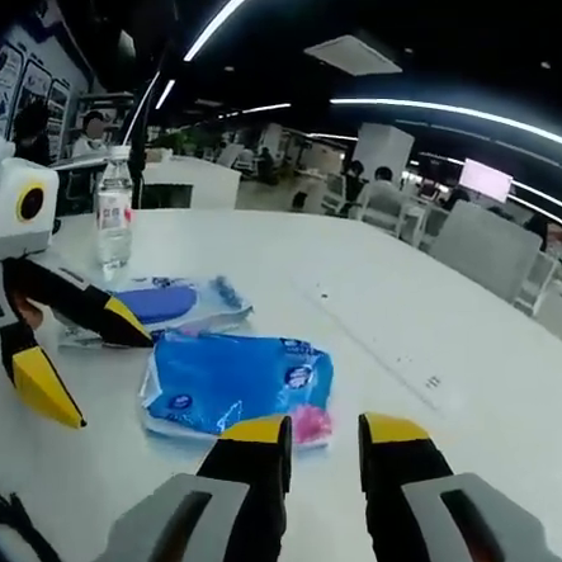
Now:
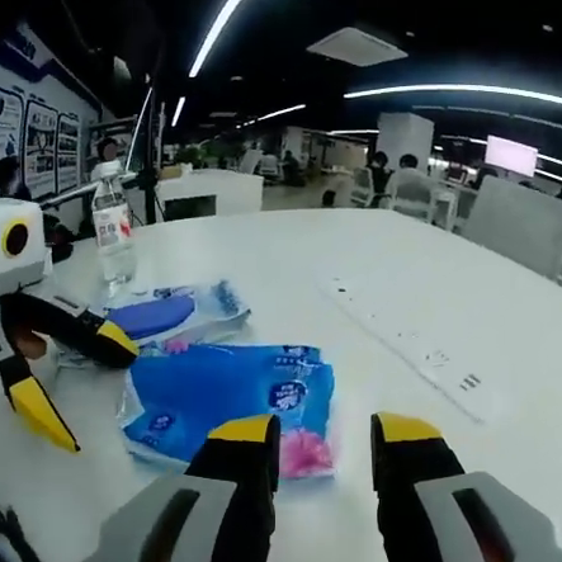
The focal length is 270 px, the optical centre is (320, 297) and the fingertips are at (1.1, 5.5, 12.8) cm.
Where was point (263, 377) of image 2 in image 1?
[277, 362]
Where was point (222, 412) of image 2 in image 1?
[238, 395]
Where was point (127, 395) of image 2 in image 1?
[149, 375]
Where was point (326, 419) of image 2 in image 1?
[327, 395]
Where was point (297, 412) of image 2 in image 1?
[306, 391]
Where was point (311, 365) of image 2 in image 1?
[316, 354]
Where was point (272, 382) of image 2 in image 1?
[286, 366]
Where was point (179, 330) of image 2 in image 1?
[186, 319]
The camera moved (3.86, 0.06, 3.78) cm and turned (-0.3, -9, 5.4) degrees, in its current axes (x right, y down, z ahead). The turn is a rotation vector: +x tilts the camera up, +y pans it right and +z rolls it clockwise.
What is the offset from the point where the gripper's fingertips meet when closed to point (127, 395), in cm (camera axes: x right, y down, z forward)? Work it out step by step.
In image 1: (149, 375)
Lens distortion: too large to triangulate
Depth ~ 13.3 cm
Right of the camera ~ -12.5 cm
Down from the camera ~ 6.3 cm
From the fingertips = (right, down, depth) - fingertips = (-12.5, 6.3, 13.3) - (1.1, 5.5, 12.8) = (-13.6, 0.8, 0.5) cm
Between the fingers? no
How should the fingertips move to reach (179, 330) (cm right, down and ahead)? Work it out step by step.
In image 1: (186, 319)
Lens distortion: significant, but it mostly cancels in the depth
Corrected for the turn = (186, 319) rotated by (0.3, 9, -5.4) degrees = (238, 326)
Parallax in x = 238 - 179 = 59 px
Pixels from centre = 238 - 320 = -82 px
Depth = (focal length * move right - pixels from centre * move ahead) / parallax = (270 * 3.86 - (-82) * 3.78) / 59 = (1042.2 - (-309.96)) / 59 = 1352.16 / 59 = 22.9 cm
Right of the camera ~ -13.4 cm
Down from the camera ~ 3.1 cm
From the fingertips = (right, down, depth) - fingertips = (-13.4, 3.1, 22.9) - (1.1, 5.5, 12.8) = (-14.5, -2.4, 10.1) cm
Between the fingers? no
